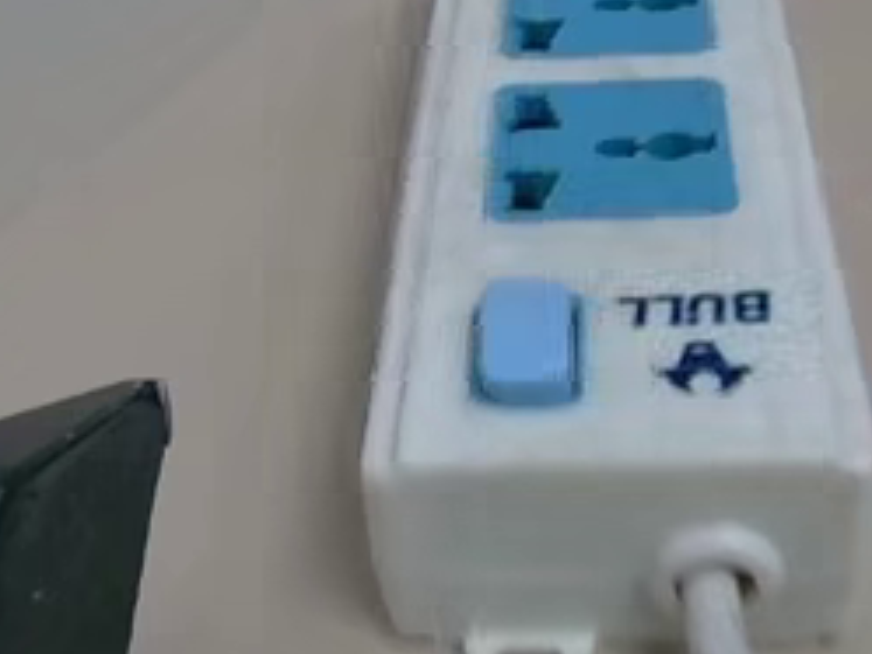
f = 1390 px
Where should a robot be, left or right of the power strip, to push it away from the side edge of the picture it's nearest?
Right.
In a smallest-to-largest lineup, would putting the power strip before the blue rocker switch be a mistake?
Yes.
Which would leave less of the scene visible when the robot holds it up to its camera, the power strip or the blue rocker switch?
The power strip.
